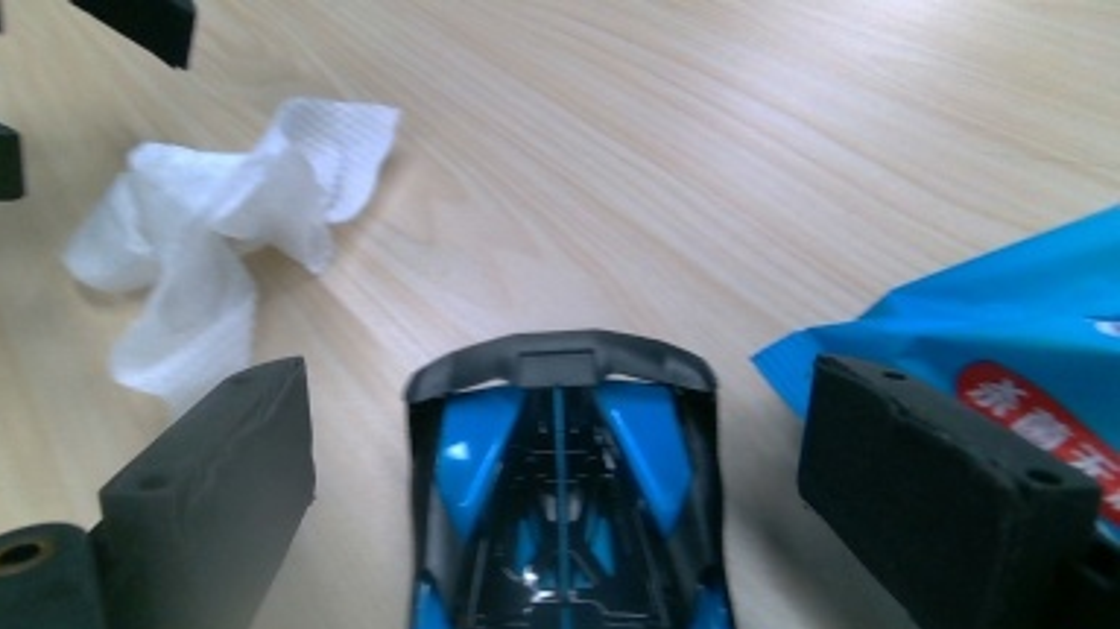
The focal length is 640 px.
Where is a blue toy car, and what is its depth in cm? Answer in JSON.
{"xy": [571, 607], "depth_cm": 11.3}
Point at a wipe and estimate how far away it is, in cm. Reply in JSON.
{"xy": [200, 206], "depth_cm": 17.7}
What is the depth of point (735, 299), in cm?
18.6
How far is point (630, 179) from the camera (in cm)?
22.1
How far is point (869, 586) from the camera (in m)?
0.138
